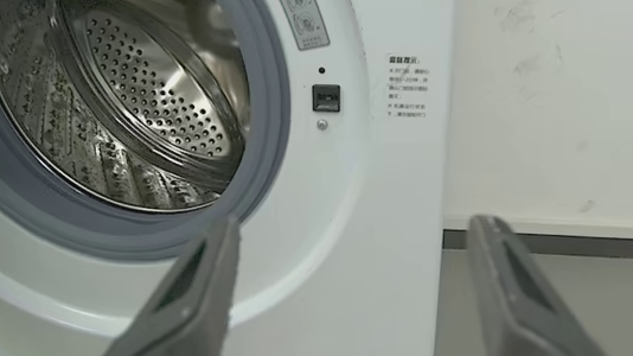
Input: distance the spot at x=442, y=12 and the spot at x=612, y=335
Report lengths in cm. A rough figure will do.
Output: 73
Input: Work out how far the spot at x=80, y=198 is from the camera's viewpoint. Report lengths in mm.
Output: 631
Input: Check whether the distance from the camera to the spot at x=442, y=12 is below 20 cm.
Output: No.
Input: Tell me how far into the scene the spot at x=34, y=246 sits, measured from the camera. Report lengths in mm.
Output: 595
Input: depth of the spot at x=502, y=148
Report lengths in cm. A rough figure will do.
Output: 107
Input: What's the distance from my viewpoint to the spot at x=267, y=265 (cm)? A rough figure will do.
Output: 55
